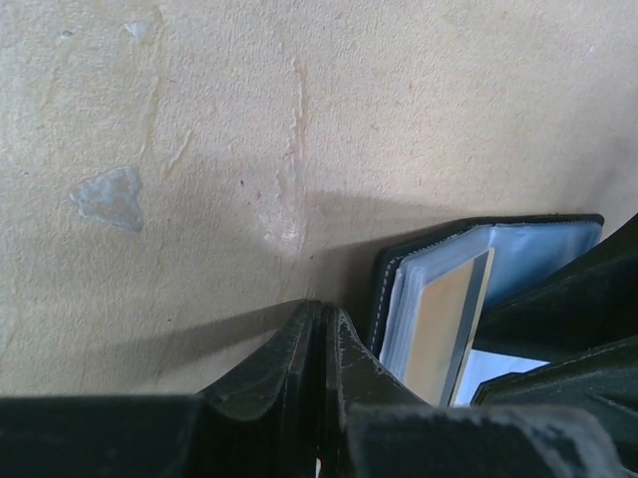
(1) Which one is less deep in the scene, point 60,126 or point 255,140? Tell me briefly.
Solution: Of the two, point 60,126 and point 255,140, the one nearest the camera is point 60,126.
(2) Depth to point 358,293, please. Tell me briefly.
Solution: From the viewpoint of this photo, point 358,293 is 16 centimetres away.
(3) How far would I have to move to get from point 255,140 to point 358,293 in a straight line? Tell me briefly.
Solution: The direct distance between point 255,140 and point 358,293 works out to 7 centimetres.
